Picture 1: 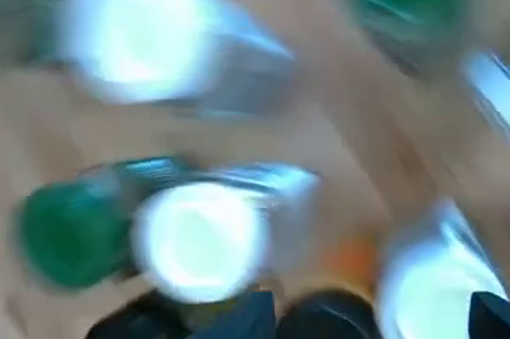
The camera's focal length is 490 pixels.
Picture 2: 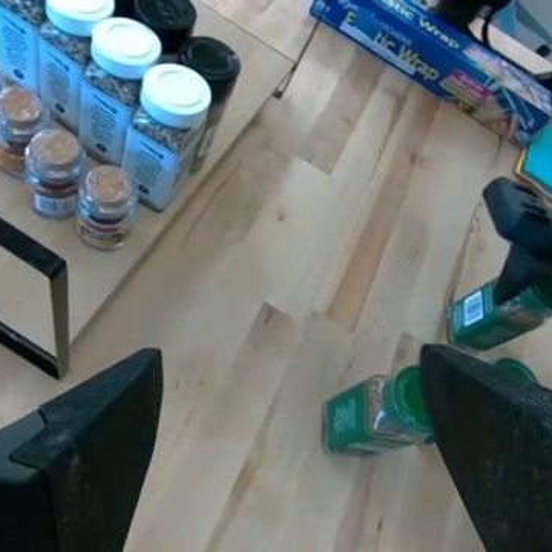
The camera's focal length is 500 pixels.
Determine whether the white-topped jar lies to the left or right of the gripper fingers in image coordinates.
left

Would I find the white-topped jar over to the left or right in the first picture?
right

